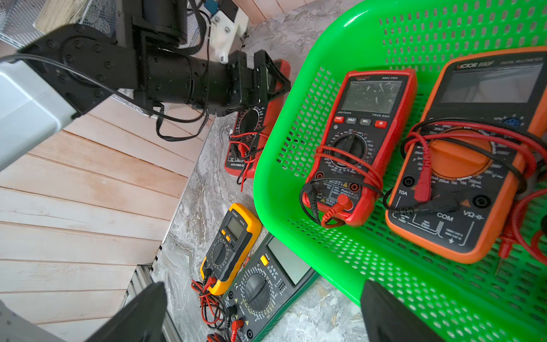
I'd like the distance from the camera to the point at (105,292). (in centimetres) I'd estimate 55.7 centimetres.
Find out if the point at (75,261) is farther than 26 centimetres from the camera yep
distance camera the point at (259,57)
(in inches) About 11.2 inches.
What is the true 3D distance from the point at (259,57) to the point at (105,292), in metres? That's roughly 0.688 metres.
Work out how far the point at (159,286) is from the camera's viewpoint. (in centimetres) 8.4 centimetres or so.
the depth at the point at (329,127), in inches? The depth is 10.4 inches.
